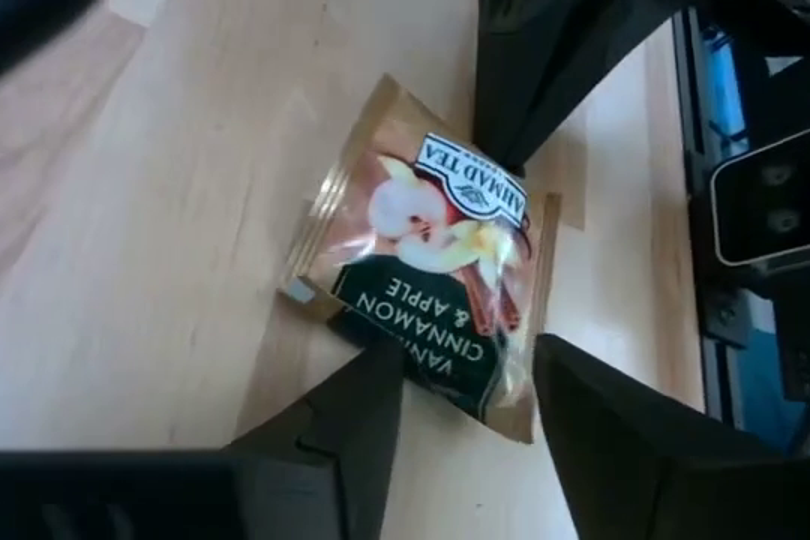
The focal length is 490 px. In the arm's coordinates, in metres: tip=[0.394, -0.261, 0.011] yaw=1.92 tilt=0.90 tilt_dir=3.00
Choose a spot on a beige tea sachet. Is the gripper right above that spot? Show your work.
Beige tea sachet: at (431, 257)
Going straight down, the gripper lands at: (471, 359)
Error right in the image ≈ -0.016 m
Error up in the image ≈ 0.018 m
Image right, in the arm's axes = (cos(yaw), sin(yaw)) = (cos(1.92), sin(1.92)) = (-0.342, 0.940)
Image up, in the arm's axes = (-sin(yaw), cos(yaw)) = (-0.940, -0.342)
Move = error right × image right + error up × image up = -0.016 × (-0.342, 0.940) + 0.018 × (-0.940, -0.342) = (-0.011, -0.021) m
New position = tip + move = (0.394, -0.261) + (-0.011, -0.021) = (0.383, -0.282) m
Length of the move = √((-0.011)² + (-0.021)²) = 0.024 m
Lined up (within 0.02 m)? 0.024 ≥ 0.02, so no
